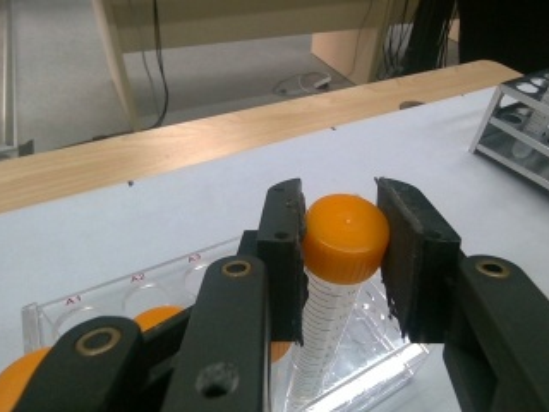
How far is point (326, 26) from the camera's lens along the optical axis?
5.136ft

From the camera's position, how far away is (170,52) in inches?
87.74

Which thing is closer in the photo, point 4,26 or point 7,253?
point 7,253

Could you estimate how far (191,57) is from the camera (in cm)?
219.0

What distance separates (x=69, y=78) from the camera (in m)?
1.945

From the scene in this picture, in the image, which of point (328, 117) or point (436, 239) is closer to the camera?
point (436, 239)

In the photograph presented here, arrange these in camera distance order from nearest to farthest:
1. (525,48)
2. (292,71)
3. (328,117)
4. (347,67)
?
1. (328,117)
2. (525,48)
3. (347,67)
4. (292,71)

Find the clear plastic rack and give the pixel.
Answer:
(110,301)

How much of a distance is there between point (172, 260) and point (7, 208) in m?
0.166

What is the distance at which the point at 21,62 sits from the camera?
6.727 feet

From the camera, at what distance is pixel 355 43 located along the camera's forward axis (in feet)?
5.887

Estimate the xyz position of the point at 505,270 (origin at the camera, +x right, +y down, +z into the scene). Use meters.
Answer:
(0.044, 0.012, 0.067)

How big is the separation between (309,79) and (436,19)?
32.01 inches

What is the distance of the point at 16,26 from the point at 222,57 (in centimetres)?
133.7

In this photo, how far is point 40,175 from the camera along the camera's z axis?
343mm

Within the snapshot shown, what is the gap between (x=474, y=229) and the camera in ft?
0.928

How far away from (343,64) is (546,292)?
1948mm

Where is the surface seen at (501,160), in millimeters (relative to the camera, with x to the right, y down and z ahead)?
(212, -42, 331)
